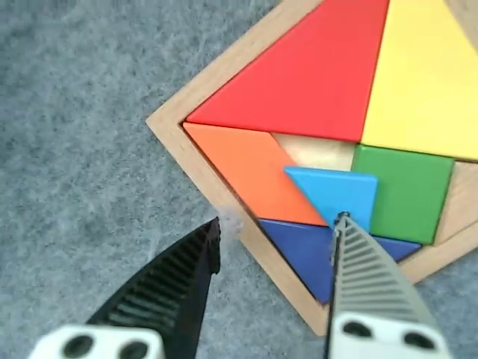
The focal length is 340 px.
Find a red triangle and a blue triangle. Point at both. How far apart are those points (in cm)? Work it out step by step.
Red triangle: pixel (308, 86), depth ≈ 12.7 cm
Blue triangle: pixel (334, 192), depth ≈ 13.0 cm
Difference across the image ≈ 4.2 cm
Depth difference = 13.0 - 12.7 = 0.3 cm
Straight-line distance = √(difference across the image² + depth difference²) = √(4.2² + 0.3²) = 4.2 cm
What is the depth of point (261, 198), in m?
0.139
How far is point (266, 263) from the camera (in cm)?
14.5
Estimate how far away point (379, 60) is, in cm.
12.3
